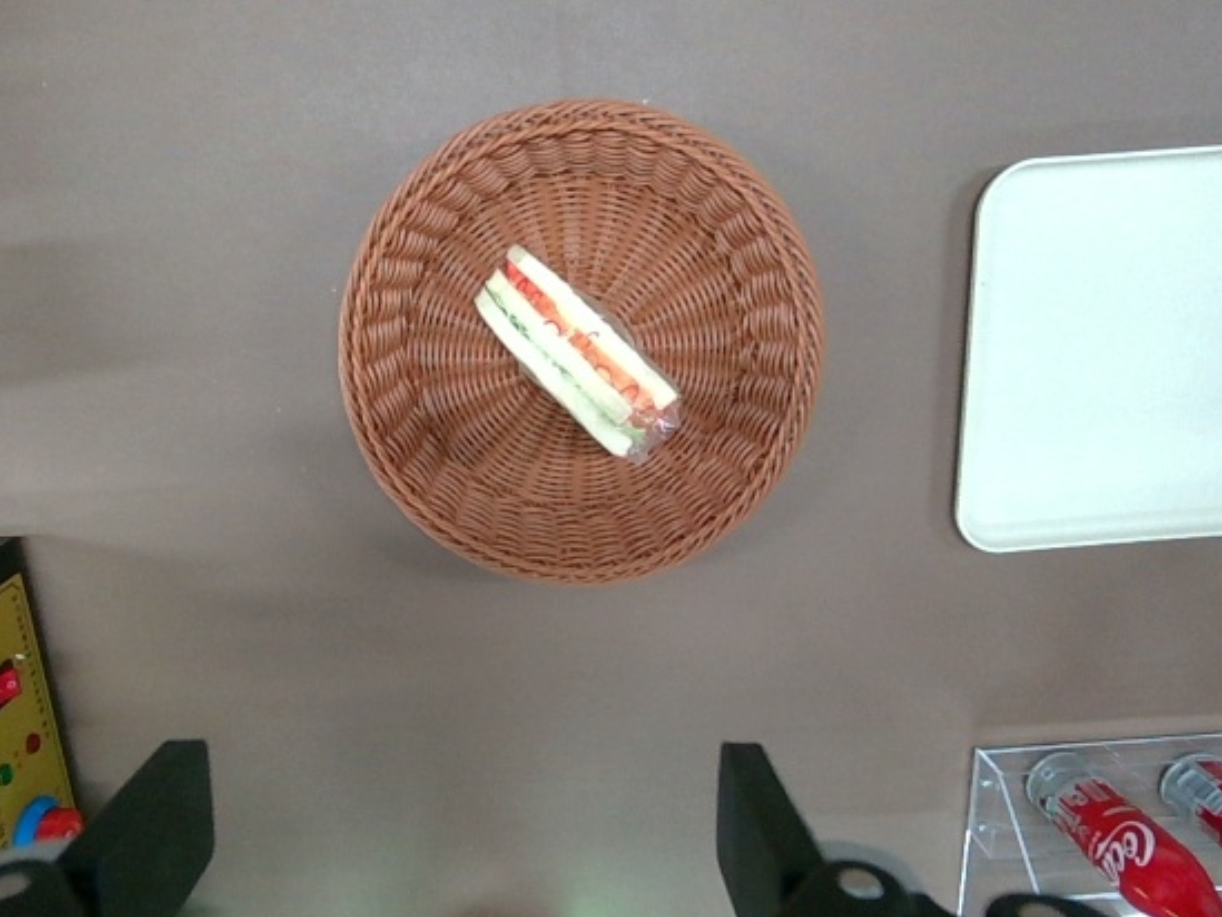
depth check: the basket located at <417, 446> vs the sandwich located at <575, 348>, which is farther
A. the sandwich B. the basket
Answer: B
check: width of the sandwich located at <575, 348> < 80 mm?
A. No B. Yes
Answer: B
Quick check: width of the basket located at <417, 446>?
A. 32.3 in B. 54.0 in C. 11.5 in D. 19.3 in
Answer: C
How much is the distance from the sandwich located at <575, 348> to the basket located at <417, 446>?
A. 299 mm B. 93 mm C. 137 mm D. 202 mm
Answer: C
